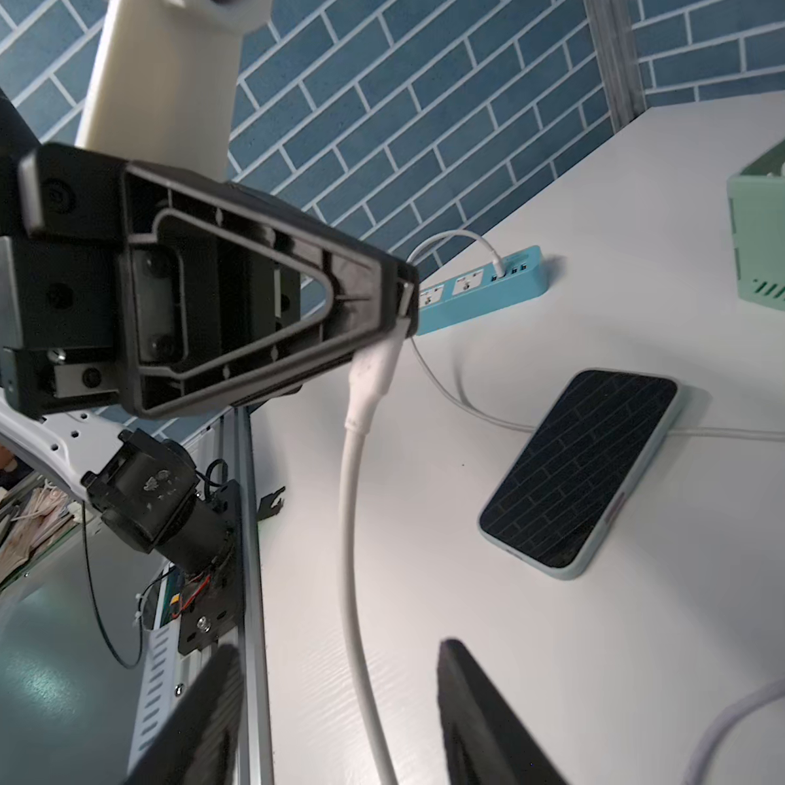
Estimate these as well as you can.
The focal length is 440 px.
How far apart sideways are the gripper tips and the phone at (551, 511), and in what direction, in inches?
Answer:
Maybe 5.5 inches to the right.
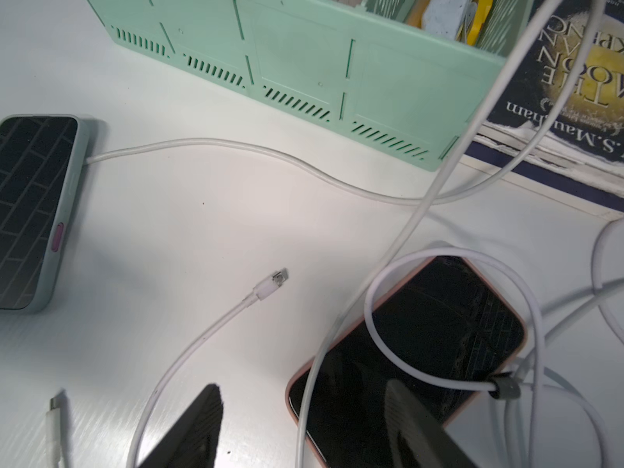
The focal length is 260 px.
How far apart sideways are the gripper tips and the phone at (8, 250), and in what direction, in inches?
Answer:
Maybe 8.5 inches to the left.
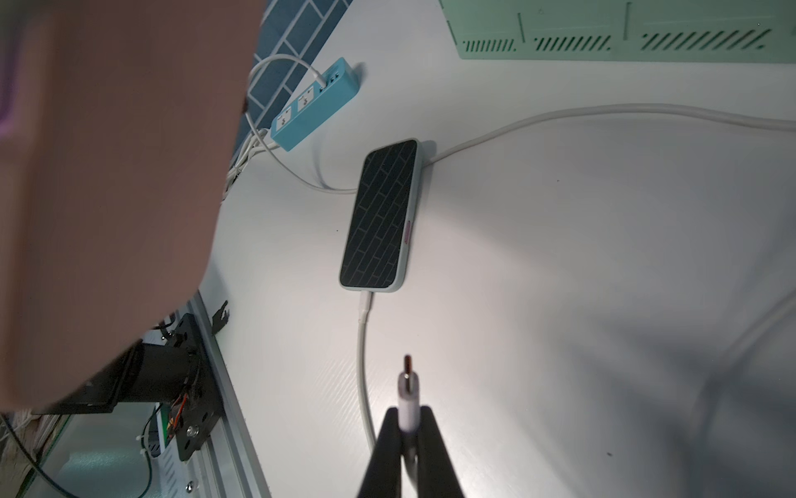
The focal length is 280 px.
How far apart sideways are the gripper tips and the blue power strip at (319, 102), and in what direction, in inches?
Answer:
Maybe 4.9 inches to the left.
